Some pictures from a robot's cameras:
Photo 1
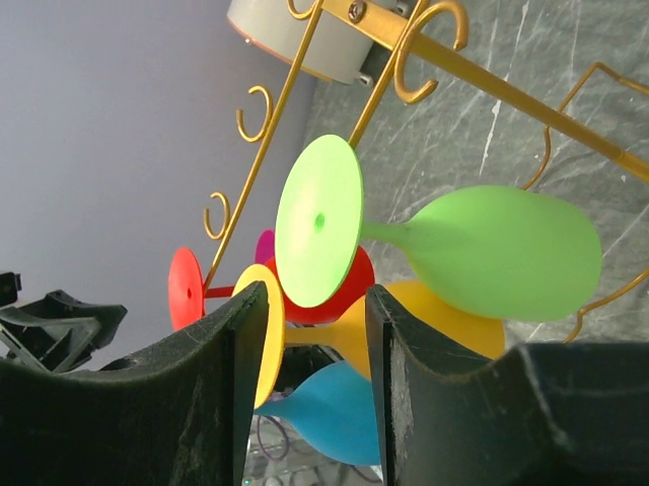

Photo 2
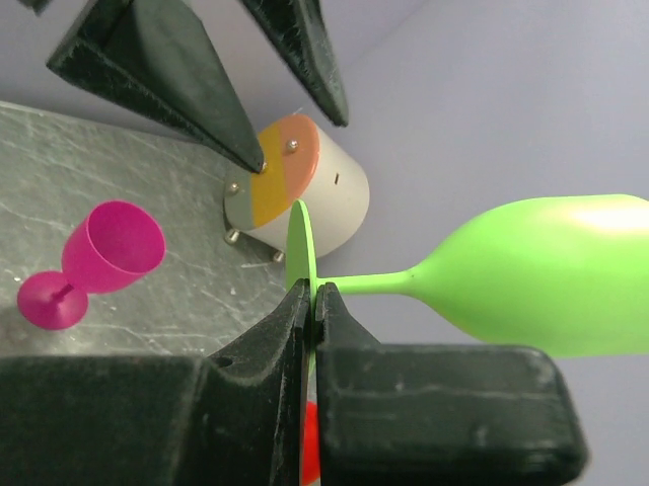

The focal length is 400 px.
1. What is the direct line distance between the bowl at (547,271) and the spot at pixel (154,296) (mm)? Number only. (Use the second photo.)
555
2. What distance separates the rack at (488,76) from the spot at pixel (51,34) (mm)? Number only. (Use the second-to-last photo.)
770
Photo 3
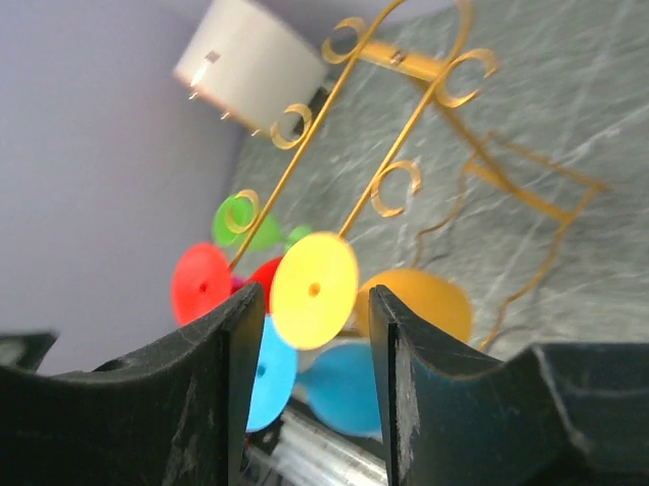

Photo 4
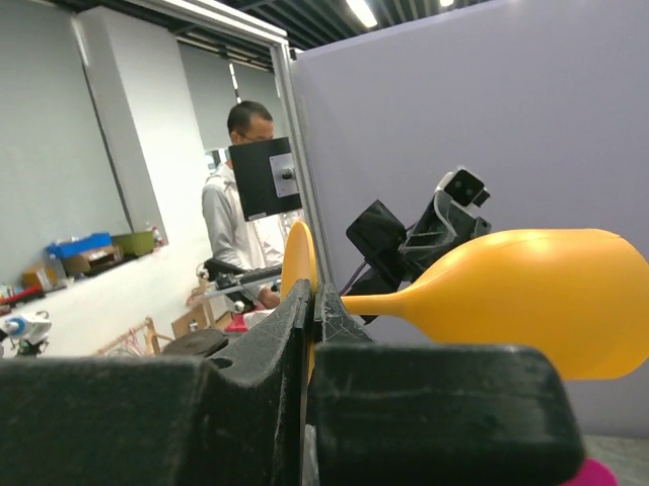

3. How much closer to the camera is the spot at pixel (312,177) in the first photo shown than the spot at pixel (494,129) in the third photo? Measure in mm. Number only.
387
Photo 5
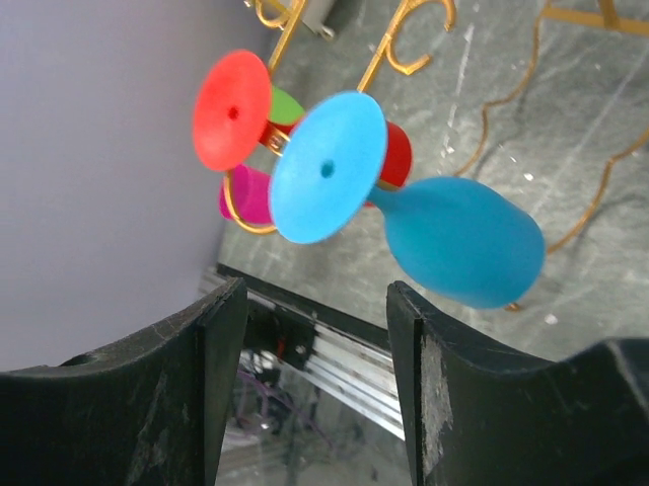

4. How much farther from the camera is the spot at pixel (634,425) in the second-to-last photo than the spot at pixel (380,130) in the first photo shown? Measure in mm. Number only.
137
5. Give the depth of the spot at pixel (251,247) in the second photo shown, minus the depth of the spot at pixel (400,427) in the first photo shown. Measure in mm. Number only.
742
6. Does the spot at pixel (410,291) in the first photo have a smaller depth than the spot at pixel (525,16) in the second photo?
yes
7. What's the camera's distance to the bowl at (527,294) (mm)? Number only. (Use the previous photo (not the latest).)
173
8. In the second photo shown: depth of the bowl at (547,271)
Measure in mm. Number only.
161
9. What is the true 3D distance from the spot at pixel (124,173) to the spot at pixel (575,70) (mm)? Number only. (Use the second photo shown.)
776
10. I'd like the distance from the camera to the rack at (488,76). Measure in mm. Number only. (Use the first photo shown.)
223
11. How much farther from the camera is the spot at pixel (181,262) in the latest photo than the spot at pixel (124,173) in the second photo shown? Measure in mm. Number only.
223
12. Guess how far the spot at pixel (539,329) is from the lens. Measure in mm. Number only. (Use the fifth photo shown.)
418
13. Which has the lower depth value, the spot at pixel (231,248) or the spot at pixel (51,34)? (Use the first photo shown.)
spot at pixel (51,34)
